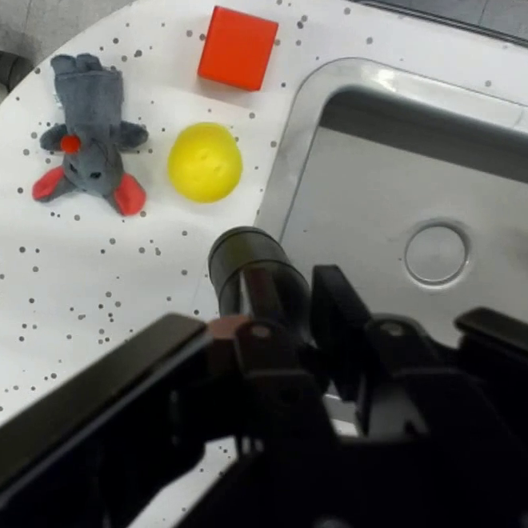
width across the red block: 2.8 cm.
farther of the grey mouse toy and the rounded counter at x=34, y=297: The rounded counter.
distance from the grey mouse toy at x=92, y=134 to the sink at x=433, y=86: 16.2 cm.
